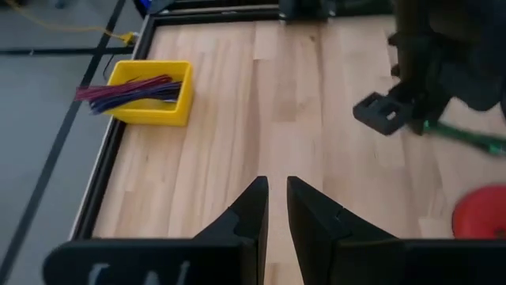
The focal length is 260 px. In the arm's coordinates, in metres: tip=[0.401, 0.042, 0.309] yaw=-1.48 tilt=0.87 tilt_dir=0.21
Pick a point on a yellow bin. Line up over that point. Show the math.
Yellow bin: pixel (146, 111)
Where the gripper would land: (291, 259)
Offset right in the picture ≈ -0.229 m
Offset up in the picture ≈ 0.228 m
Picture right, in the arm's axes = (cos(yaw), sin(yaw)) = (cos(-1.48), sin(-1.48)) = (0.091, -0.996)
Picture up, in the arm's axes = (-sin(yaw), cos(yaw)) = (0.996, 0.091)
Move = offset right · picture right + offset up · picture up = -0.229 · (0.091, -0.996) + 0.228 · (0.996, 0.091) = (0.206, 0.249) m
Target = tip + move = (0.401, 0.042) + (0.206, 0.249) = (0.607, 0.291) m
Length of the move = √(0.206² + 0.249²) = 0.323 m
Lined up to begin with (within 0.02 m)? 0.323 ≥ 0.02, so no
